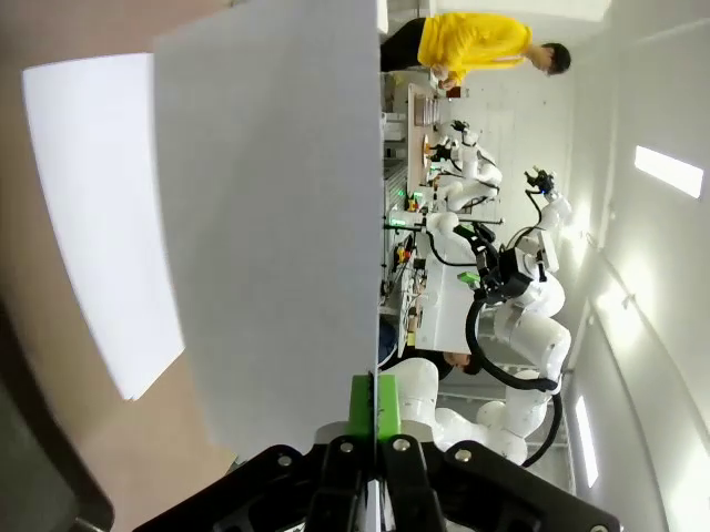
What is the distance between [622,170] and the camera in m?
3.09

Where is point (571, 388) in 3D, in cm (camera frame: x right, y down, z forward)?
(248.5, 123.7, 414.0)

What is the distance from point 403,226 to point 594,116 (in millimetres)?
3191

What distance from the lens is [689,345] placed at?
1.93 meters

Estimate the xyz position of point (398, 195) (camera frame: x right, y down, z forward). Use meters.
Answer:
(0.254, -0.581, 2.592)

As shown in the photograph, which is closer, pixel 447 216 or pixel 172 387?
pixel 172 387

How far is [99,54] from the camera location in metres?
0.24

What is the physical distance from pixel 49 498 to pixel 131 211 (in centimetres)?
26.2

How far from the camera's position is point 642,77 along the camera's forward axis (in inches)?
97.48

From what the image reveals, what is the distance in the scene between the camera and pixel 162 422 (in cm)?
37.7

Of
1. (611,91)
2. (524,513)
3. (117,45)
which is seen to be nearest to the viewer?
(524,513)

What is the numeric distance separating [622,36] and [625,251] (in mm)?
2104

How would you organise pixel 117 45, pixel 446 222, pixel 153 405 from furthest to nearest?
pixel 446 222 → pixel 153 405 → pixel 117 45

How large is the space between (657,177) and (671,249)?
0.61 meters

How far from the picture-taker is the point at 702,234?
6.056 ft

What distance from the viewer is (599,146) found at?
3637 millimetres

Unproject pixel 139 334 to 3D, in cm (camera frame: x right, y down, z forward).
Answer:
(-21.1, 4.9, 34.1)

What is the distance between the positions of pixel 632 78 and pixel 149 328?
399.4cm

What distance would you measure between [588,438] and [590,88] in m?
3.88

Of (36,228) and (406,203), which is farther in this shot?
(406,203)

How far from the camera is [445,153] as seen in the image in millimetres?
2484

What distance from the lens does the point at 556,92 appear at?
4.45 meters

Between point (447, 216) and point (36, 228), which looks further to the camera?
point (447, 216)
